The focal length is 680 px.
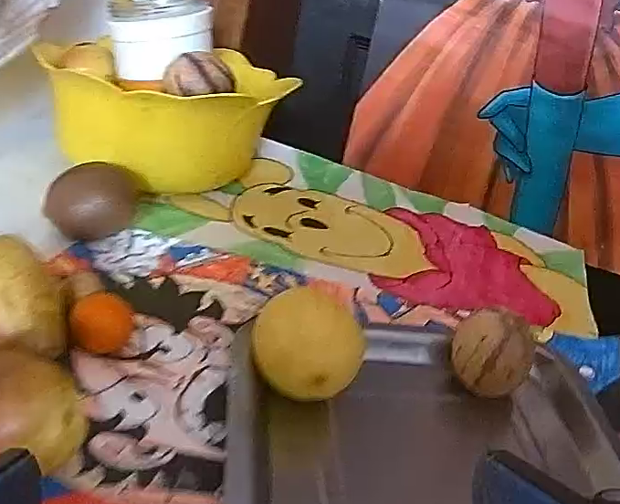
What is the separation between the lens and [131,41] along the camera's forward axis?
48.1 centimetres

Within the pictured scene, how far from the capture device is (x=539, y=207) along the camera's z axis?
34.57 inches

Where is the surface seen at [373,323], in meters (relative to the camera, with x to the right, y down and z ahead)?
(0.038, 0.042, 0.399)

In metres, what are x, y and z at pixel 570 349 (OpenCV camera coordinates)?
(0.170, 0.061, 0.414)

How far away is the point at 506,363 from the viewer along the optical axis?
350mm

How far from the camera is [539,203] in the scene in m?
0.875

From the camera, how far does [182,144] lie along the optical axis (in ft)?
1.599

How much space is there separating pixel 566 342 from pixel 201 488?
0.263 m

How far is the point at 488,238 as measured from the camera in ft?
2.005

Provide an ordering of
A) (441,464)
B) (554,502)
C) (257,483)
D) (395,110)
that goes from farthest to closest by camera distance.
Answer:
(395,110) > (441,464) > (257,483) > (554,502)

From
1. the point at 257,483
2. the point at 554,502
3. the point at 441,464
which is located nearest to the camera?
the point at 554,502

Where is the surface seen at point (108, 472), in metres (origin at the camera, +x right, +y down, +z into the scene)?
(-0.083, 0.091, 0.261)

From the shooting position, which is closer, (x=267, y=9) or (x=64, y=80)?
(x=64, y=80)

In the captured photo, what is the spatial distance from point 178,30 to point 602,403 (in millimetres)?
389

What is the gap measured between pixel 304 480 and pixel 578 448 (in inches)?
6.10

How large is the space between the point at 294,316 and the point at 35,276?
12.6 centimetres

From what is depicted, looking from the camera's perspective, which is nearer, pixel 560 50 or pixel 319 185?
pixel 319 185

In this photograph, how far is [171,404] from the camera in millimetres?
313

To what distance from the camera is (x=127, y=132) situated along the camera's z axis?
18.77 inches

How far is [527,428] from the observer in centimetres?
34.7

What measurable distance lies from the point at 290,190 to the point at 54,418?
410 mm

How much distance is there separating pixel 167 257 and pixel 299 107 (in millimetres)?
501

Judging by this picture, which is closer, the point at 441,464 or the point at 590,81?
the point at 441,464
